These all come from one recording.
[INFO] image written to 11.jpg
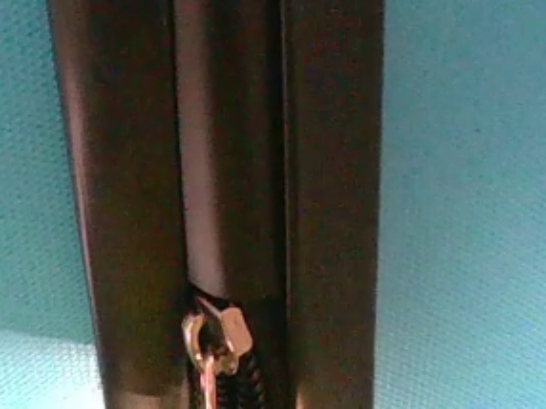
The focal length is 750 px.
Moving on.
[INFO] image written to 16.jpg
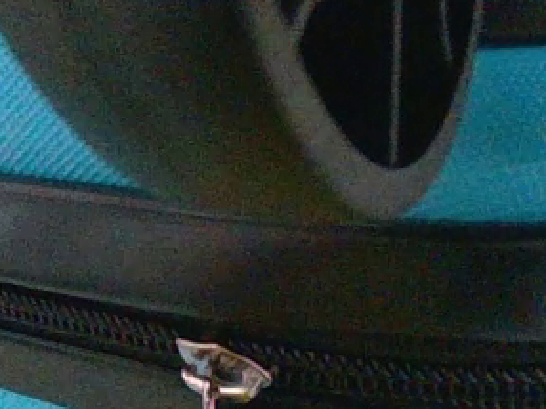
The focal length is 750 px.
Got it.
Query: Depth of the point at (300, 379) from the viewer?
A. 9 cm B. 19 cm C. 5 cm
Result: A
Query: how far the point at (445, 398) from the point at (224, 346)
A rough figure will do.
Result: 3 cm
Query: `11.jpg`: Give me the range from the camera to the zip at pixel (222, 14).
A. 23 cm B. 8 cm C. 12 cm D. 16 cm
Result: B
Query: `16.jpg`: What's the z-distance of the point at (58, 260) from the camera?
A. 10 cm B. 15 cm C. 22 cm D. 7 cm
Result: A
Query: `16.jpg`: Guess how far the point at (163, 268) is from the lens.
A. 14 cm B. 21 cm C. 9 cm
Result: C
